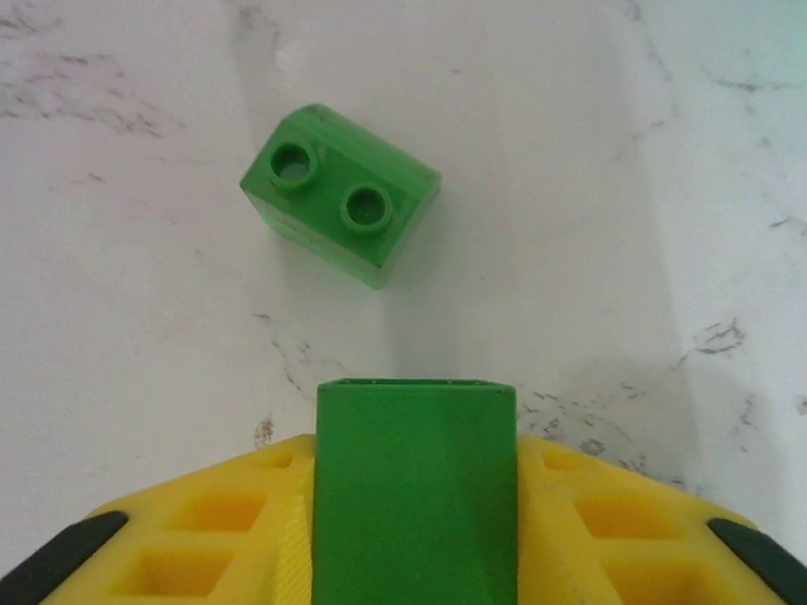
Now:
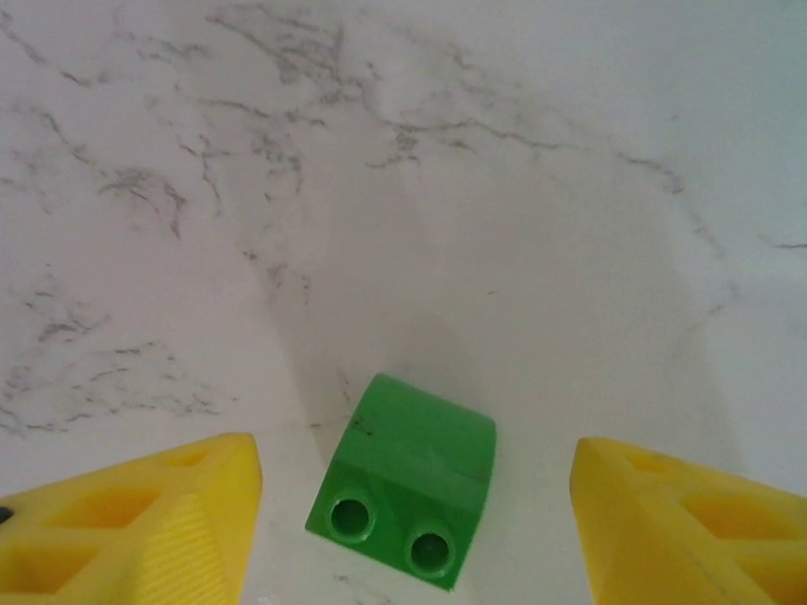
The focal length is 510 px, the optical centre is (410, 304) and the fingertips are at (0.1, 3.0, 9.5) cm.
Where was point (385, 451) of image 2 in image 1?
[335, 131]
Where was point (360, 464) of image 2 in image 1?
[307, 130]
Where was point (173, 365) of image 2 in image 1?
[121, 81]
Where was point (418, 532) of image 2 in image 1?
[357, 185]
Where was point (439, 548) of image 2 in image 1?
[376, 214]
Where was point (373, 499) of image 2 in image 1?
[315, 152]
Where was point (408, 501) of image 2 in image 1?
[350, 172]
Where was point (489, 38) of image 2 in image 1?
out of view
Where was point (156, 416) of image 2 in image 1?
[93, 127]
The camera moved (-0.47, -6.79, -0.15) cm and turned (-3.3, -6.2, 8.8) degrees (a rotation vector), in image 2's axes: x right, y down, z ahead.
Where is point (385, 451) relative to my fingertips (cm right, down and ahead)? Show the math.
Match in image 1: (335, 131)
Lens distortion: small
Without the rotation = (335, 131) rotated by (3.3, 6.2, -8.8) degrees = (362, 110)
Shift in y = 110 − 451 = -341 px
Pixels from centre = 110 − 304 = -194 px
Depth = (focal length × move down − pixels from centre × move ahead) ÷ shift = (510 × (-6.79) − (-194) × (-0.15)) ÷ (-341) = (-3462.9 − 29.1) ÷ (-341) = -3492 ÷ (-341) = 10.2 cm
Right of the camera = (x − centre x) × depth ÷ focal length = (385 − 410) × 10.2 ÷ 510 = -0.5 cm
Down from the camera = (y − centre y) × depth ÷ focal length = (451 − 304) × 10.2 ÷ 510 = 2.9 cm
From the fingertips = (right, down, depth) − fingertips = (-0.5, 2.9, 10.2) − (0.1, 3.0, 9.5) = (-0.6, -0.1, 0.7) cm
Is that point where the fingertips would close? maybe
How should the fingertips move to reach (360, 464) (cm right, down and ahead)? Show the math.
Match in image 1: (307, 130)
Lens distortion: small
Without the rotation = (307, 130) rotated by (3.3, 6.2, -8.8) degrees = (334, 114)
Shift in y = 114 − 464 = -350 px
Pixels from centre = 114 − 304 = -190 px
Depth = (focal length × move down − pixels from centre × move ahead) ÷ shift = (510 × (-6.79) − (-190) × (-0.15)) ÷ (-350) = (-3462.9 − 28.5) ÷ (-350) = -3491.4 ÷ (-350) = 10.0 cm
Right of the camera = (x − centre x) × depth ÷ focal length = (360 − 410) × 10.0 ÷ 510 = -1.0 cm
Down from the camera = (y − centre y) × depth ÷ focal length = (464 − 304) × 10.0 ÷ 510 = 3.1 cm
From the fingertips = (right, down, depth) − fingertips = (-1.0, 3.1, 10.0) − (0.1, 3.0, 9.5) = (-1.1, 0.1, 0.5) cm
Is that point where the fingertips would close? yes
